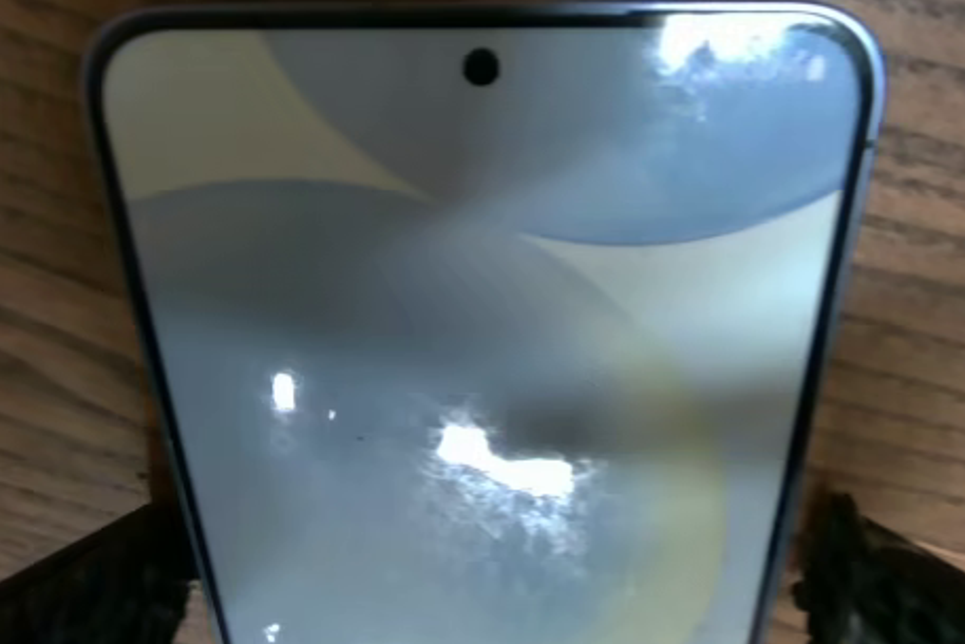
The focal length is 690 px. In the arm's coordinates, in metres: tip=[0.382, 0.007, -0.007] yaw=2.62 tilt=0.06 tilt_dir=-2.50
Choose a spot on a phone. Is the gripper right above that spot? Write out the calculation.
Phone: pixel (486, 216)
Going straight down, the gripper lands at: (502, 543)
Gap right in the image ≈ -0.001 m
Gap up in the image ≈ 0.049 m
Image right, in the arm's axes = (cos(yaw), sin(yaw)) = (cos(2.62), sin(2.62)) = (-0.867, 0.498)
Image up, in the arm's axes = (-sin(yaw), cos(yaw)) = (-0.498, -0.867)
Move = gap right × image right + gap up × image up = -0.001 × (-0.867, 0.498) + 0.049 × (-0.498, -0.867) = (-0.024, -0.043) m
Target = tip + move = (0.382, 0.007) + (-0.024, -0.043) = (0.358, -0.036) m
Distance to move = √((-0.024)² + (-0.043)²) = 0.049 m
Lined up (within 0.02 m)? 0.049 ≥ 0.02, so no
